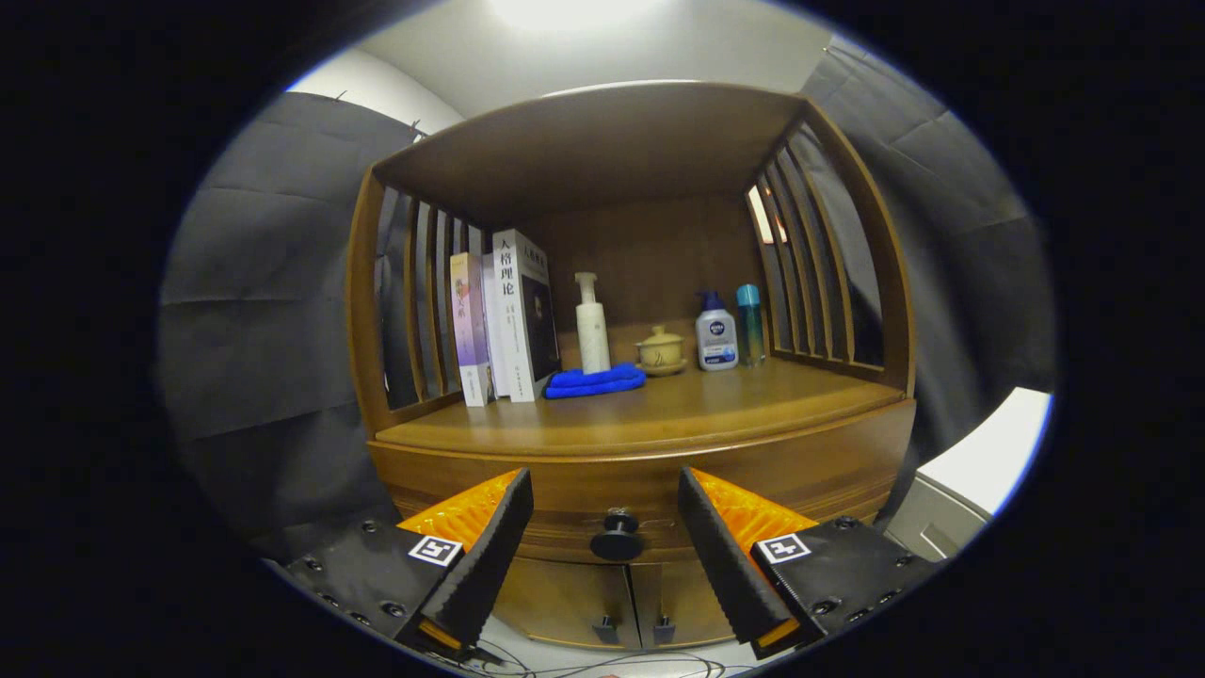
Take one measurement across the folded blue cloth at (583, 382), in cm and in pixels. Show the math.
Real size ≈ 13.2 cm
Edge pixels: (546, 387), (645, 375)
Apparent size = sqrt((645 - 546)^2 + (387 - 375)^2) = 100 px
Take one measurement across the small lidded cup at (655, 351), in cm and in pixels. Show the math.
Real size ≈ 7.6 cm
Edge pixels: (638, 355), (685, 345)
Apparent size = sqrt((685 - 638)^2 + (355 - 345)^2) = 48 px
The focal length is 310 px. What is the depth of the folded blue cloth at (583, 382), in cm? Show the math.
Depth = focal length * real size / apparent size = 310 * 13.2 / 100 = 40.9 cm
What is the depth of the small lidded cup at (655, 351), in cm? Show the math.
Depth = focal length * real size / apparent size = 310 * 7.6 / 48 = 49.1 cm
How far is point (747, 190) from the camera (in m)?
0.460
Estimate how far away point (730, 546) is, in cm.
7.1
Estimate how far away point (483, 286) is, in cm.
41.3
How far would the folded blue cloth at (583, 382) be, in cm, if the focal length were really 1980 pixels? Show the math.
Depth = focal length * real size / apparent size = 1980 * 13.2 / 100 = 261.4 cm
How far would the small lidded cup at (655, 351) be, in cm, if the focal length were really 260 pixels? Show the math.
Depth = focal length * real size / apparent size = 260 * 7.6 / 48 = 41.2 cm
